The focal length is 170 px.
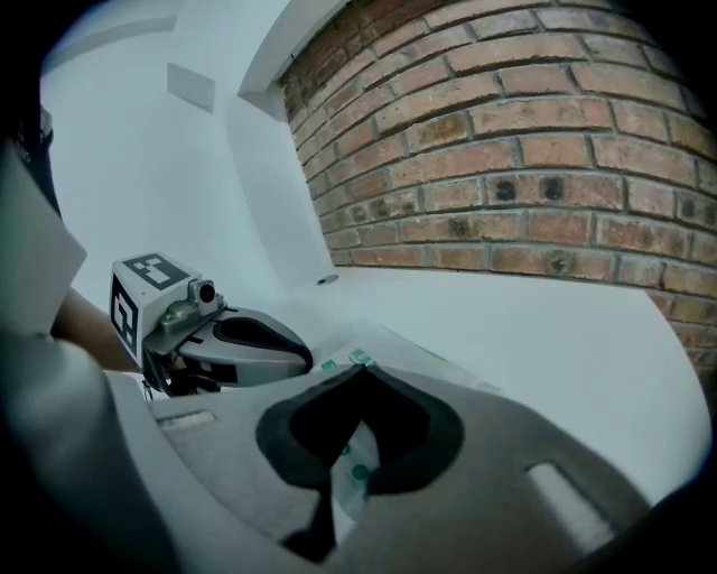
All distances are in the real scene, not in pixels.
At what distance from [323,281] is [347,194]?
256mm

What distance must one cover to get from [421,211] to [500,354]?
285mm

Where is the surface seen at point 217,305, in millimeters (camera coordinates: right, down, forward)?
(-152, 23, 147)

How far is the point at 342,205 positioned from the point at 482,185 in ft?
1.131

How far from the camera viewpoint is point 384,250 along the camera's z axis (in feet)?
1.409

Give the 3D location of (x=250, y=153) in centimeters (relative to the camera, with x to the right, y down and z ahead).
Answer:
(-33.2, -39.0, 37.7)

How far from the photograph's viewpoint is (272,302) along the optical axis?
0.479 metres

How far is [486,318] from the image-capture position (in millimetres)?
206

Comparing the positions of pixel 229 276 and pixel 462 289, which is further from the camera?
pixel 229 276

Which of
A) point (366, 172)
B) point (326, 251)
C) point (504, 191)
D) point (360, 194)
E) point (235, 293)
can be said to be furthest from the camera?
point (326, 251)

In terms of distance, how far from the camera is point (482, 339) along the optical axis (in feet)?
0.596

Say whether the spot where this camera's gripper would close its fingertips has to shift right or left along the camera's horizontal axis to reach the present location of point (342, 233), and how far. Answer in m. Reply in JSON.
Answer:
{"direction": "left", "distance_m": 0.052}

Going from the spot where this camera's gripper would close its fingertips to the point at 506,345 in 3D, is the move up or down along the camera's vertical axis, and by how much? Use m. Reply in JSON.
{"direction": "down", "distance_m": 0.021}

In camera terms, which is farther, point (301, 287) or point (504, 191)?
point (301, 287)

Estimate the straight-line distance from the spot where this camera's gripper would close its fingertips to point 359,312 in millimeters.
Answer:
207

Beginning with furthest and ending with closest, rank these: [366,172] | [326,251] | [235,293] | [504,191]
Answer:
[326,251], [235,293], [366,172], [504,191]

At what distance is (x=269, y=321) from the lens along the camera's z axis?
16.7 cm

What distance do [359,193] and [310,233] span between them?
233 millimetres

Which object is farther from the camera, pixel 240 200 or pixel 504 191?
pixel 240 200

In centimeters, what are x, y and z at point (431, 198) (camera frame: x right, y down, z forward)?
(13.6, -16.4, 29.4)

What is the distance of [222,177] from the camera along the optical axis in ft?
1.179

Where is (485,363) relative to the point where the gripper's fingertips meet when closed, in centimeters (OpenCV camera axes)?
(14.4, 3.6, 4.7)

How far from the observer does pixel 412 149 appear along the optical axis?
267 mm

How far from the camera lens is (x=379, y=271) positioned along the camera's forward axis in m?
0.445

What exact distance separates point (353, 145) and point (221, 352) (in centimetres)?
45.5

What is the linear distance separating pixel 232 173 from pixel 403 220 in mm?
497

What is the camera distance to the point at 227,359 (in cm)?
9.9
